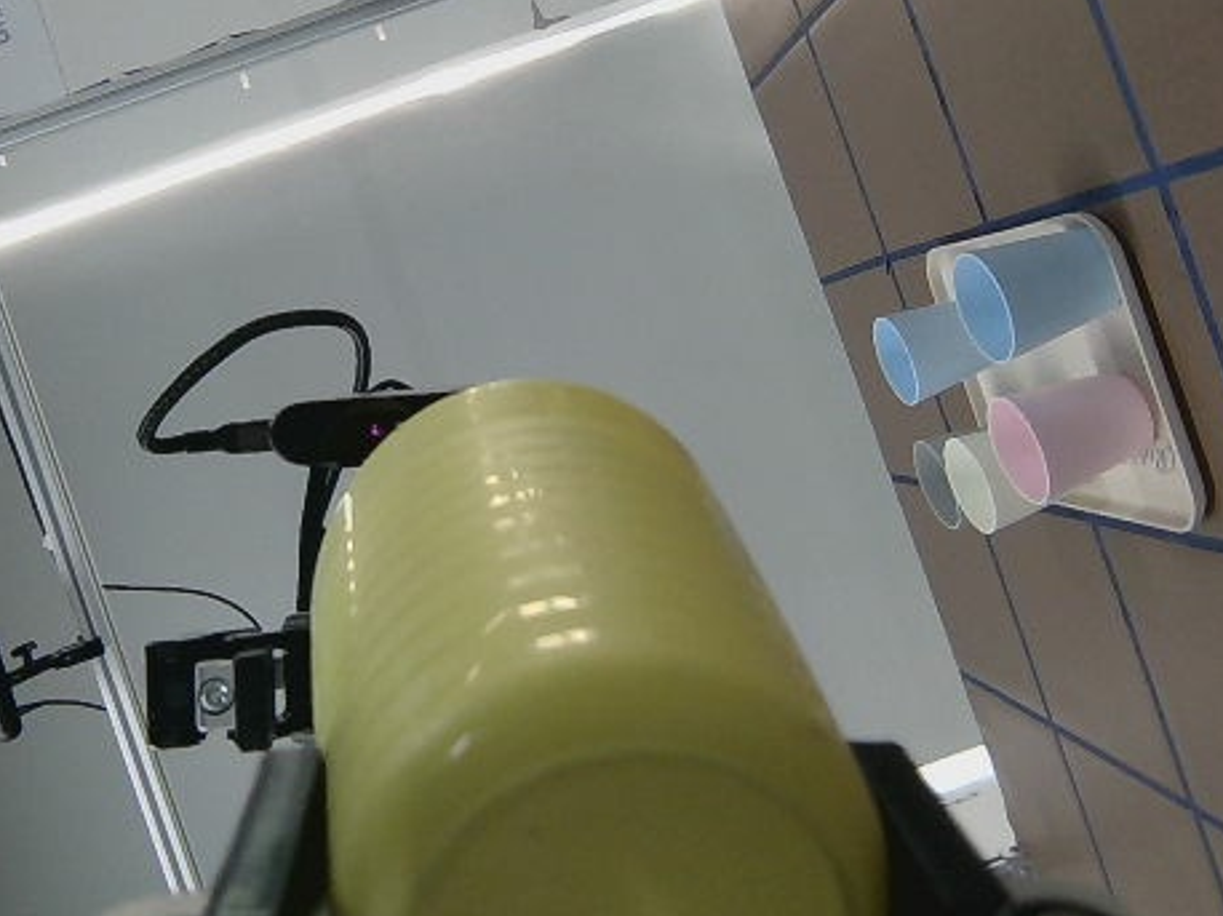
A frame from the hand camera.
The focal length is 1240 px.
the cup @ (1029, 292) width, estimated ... 6.5cm.
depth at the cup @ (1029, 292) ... 78.4cm.
